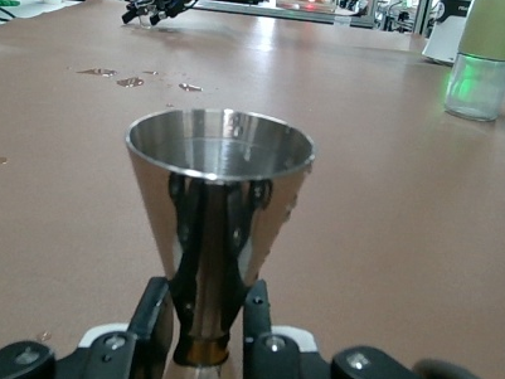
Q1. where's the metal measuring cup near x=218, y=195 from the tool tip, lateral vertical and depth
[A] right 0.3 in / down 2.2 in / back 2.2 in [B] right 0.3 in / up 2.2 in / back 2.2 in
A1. [B] right 0.3 in / up 2.2 in / back 2.2 in

